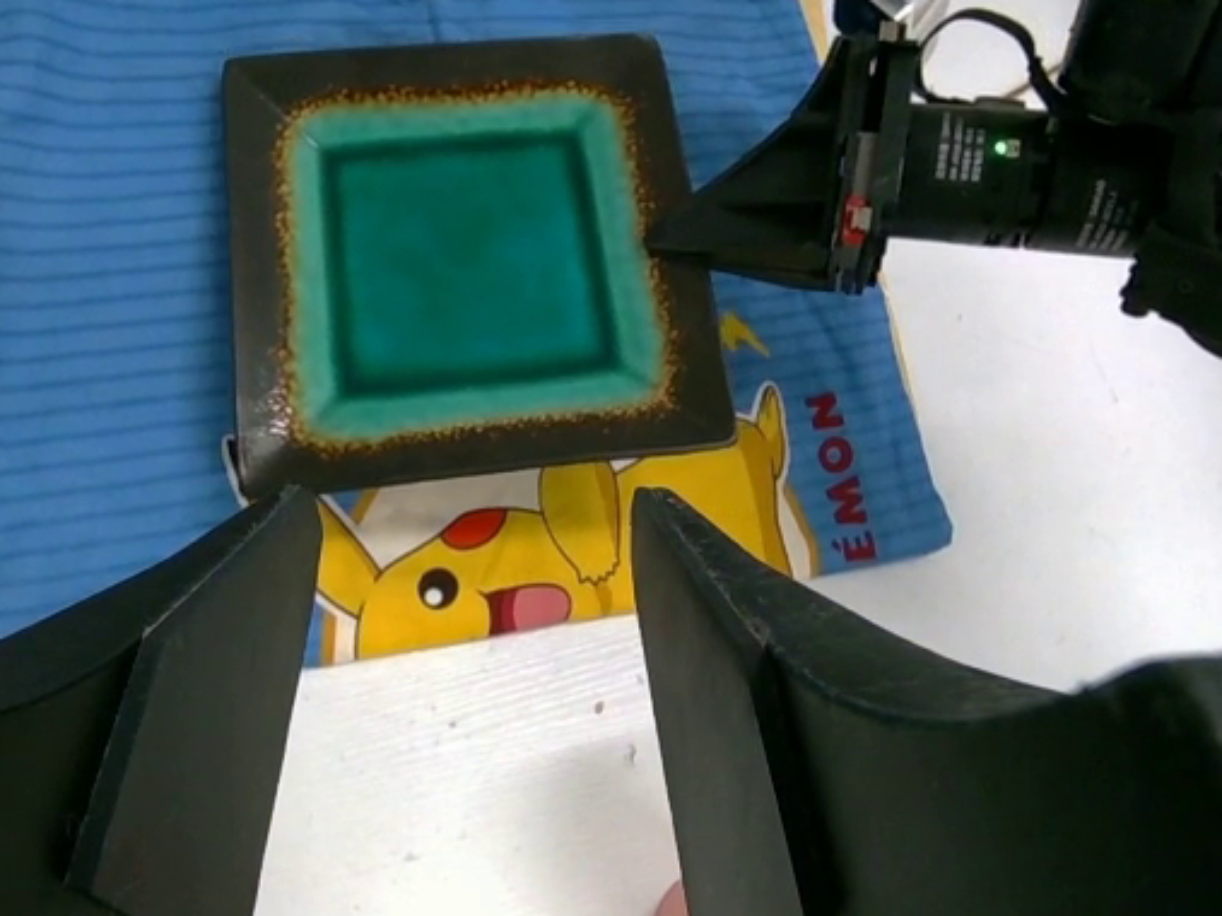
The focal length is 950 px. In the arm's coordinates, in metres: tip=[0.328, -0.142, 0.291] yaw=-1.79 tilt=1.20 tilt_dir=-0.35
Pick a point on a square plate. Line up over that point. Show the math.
Square plate: pixel (454, 304)
Where the gripper would land: (294, 616)
Gap right in the image ~ 0.056 m
Gap up in the image ~ 0.129 m
Image right, in the arm's axes = (cos(yaw), sin(yaw)) = (cos(-1.79), sin(-1.79)) = (-0.217, -0.976)
Image up, in the arm's axes = (-sin(yaw), cos(yaw)) = (0.976, -0.217)
Move = gap right * image right + gap up * image up = 0.056 * (-0.217, -0.976) + 0.129 * (0.976, -0.217) = (0.114, -0.083) m
Goal = tip + move = (0.328, -0.142) + (0.114, -0.083) = (0.442, -0.225) m
Length of the move = sqrt(0.114**2 + (-0.083)**2) = 0.141 m
Lined up already (within 0.02 m)? 0.141 >= 0.02, so no
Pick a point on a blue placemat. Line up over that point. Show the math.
Blue placemat: pixel (90, 13)
Where the gripper would land: (294, 616)
Gap right in the image ~ -0.108 m
Gap up in the image ~ 0.261 m
Image right, in the arm's axes = (cos(yaw), sin(yaw)) = (cos(-1.79), sin(-1.79)) = (-0.217, -0.976)
Image up, in the arm's axes = (-sin(yaw), cos(yaw)) = (0.976, -0.217)
Move = gap right * image right + gap up * image up = -0.108 * (-0.217, -0.976) + 0.261 * (0.976, -0.217) = (0.278, 0.049) m
Goal = tip + move = (0.328, -0.142) + (0.278, 0.049) = (0.606, -0.093) m
Length of the move = sqrt(0.278**2 + 0.049**2) = 0.282 m
Lined up already (within 0.02 m)? 0.282 >= 0.02, so no
